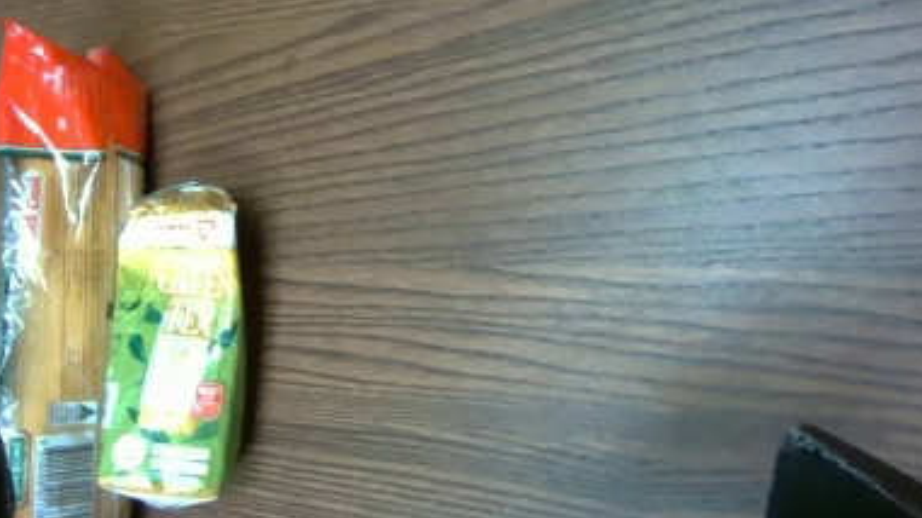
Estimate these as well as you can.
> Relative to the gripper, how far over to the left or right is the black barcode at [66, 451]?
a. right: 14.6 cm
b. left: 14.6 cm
b
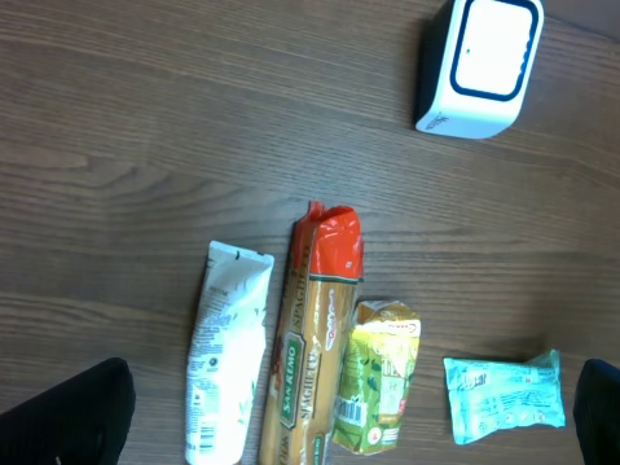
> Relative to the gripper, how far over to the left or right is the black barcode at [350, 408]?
right: 0.2 cm
